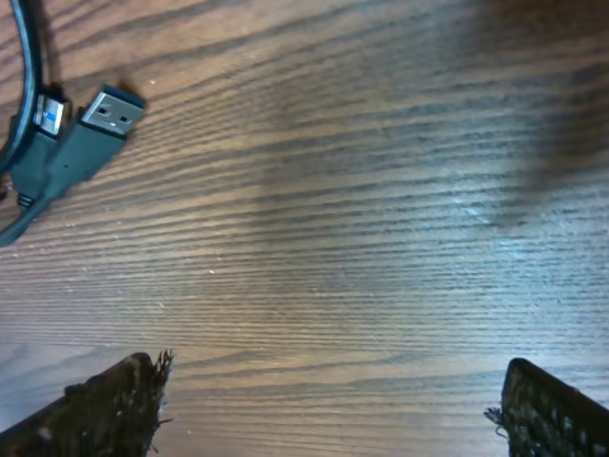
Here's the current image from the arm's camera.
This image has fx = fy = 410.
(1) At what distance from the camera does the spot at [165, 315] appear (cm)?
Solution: about 19.4 centimetres
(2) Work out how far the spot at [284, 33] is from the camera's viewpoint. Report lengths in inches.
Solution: about 3.9 inches
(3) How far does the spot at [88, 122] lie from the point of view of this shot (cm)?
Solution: about 12.7 centimetres
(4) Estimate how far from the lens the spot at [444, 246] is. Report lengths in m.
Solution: about 0.118 metres
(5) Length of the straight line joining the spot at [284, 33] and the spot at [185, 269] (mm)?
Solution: about 103 millimetres
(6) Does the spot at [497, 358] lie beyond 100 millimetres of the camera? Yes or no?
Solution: yes
